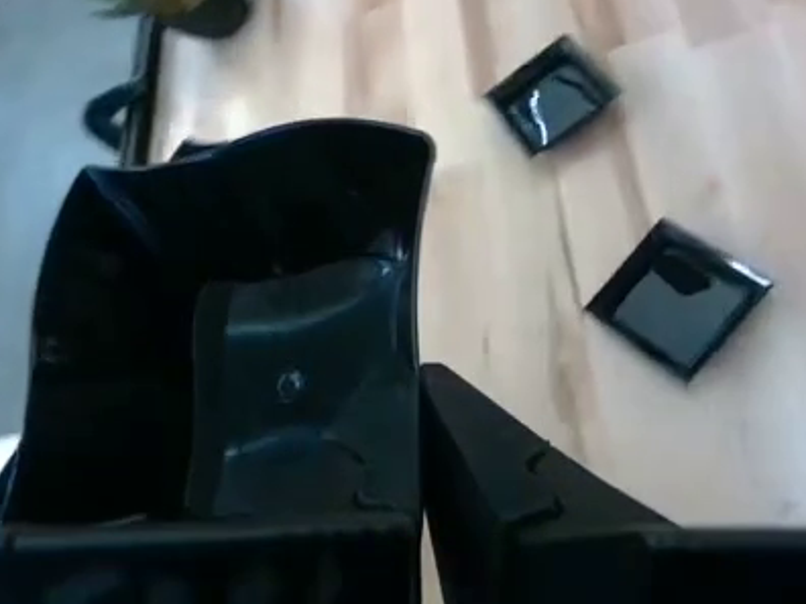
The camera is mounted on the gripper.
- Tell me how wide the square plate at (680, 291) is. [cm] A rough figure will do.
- 6 centimetres
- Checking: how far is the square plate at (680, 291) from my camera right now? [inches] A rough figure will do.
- 13 inches
